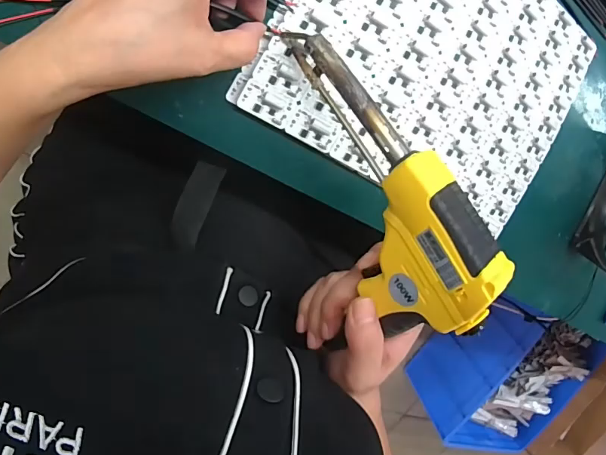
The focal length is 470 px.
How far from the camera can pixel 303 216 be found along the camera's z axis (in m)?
0.460

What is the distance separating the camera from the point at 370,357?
0.261m

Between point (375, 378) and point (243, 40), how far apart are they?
0.208 m

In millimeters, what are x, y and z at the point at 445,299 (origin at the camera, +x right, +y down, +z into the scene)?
(71, 37, 222)

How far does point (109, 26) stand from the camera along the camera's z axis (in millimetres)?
171

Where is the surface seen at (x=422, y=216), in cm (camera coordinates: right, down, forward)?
(5.6, -0.4, 21.5)

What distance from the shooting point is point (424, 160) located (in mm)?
218

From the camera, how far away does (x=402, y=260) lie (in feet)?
0.775

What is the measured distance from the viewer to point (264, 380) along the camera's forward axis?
219mm

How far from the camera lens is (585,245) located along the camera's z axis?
0.400 meters

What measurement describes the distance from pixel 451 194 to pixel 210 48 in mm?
134

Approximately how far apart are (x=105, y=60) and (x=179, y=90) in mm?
92

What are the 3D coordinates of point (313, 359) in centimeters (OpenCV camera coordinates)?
(0.8, 8.5, 29.3)

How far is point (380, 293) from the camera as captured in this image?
0.256 metres

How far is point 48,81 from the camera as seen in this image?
0.577 feet
